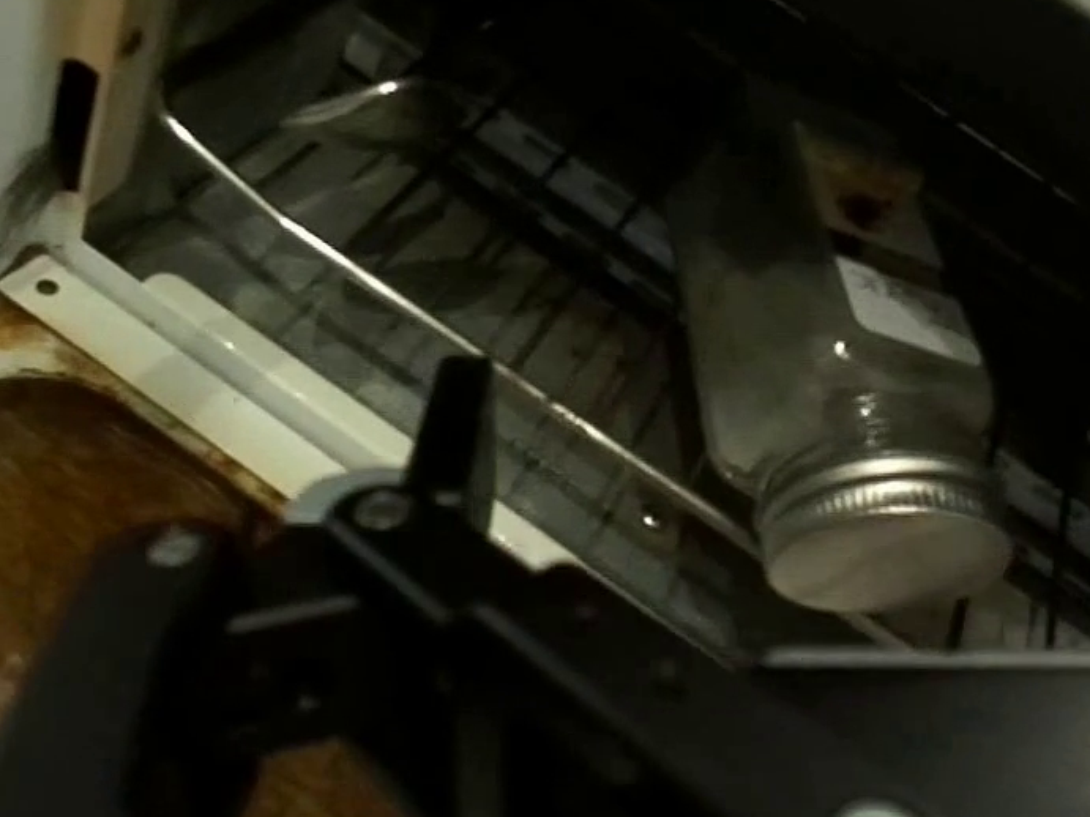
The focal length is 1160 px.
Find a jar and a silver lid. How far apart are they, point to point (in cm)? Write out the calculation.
Jar: at (778, 361), depth: about 23.1 cm
Silver lid: at (888, 543), depth: about 20.9 cm
Gap in the image plane: about 3.5 cm
Depth gap = 23.1 - 20.9 = 2.2 cm
Total distance = sqrt(gap in the image plane^2 + depth gap^2) = sqrt(3.5^2 + 2.2^2) = 4.1 cm
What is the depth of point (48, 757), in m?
0.082
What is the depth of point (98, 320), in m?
0.239
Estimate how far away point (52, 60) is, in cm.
20.9
